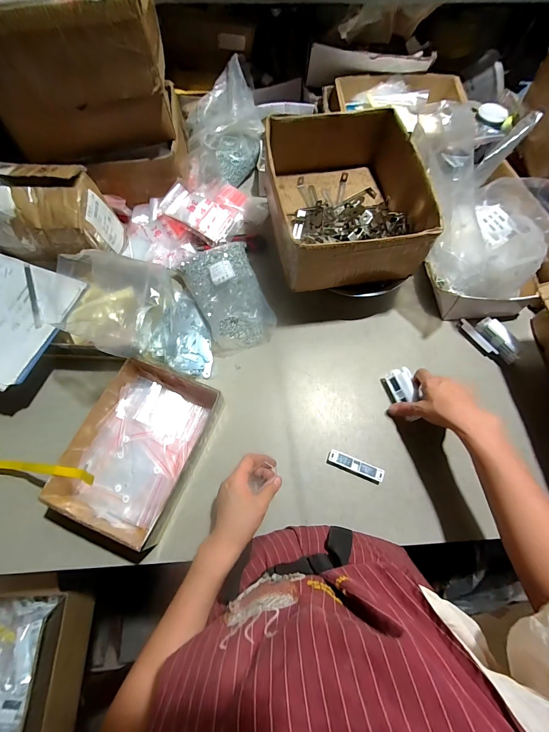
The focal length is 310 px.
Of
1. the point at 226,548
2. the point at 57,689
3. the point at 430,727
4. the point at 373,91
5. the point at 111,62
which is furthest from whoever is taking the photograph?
the point at 373,91

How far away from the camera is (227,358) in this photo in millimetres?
609

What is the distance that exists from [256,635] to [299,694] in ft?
0.228

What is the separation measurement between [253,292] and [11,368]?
1.402 feet

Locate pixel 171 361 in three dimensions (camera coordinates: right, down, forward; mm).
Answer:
(-192, -8, 577)

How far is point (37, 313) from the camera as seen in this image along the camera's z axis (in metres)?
0.541

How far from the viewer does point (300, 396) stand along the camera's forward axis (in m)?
0.583

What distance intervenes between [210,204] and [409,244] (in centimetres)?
42.7

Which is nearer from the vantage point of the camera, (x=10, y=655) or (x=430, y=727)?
(x=430, y=727)

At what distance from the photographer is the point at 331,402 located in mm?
573

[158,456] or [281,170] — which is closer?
[158,456]

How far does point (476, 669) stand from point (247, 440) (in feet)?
1.336

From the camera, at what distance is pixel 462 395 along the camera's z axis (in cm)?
47.4

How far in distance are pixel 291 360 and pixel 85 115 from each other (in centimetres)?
58.5

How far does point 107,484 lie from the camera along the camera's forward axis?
1.631ft

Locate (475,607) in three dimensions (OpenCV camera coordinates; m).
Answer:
(0.493, 0.593, 0.760)

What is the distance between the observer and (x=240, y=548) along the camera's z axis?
1.338ft

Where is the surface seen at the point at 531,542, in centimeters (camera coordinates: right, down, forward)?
(29.8, 20.5, 35.9)

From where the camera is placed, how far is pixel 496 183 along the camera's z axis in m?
0.626

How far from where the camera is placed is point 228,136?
721mm

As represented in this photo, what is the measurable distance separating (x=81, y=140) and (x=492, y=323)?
0.867 metres

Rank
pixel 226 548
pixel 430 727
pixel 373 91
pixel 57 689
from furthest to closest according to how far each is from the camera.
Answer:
pixel 373 91 > pixel 57 689 > pixel 226 548 > pixel 430 727

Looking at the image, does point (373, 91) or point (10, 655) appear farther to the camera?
point (373, 91)
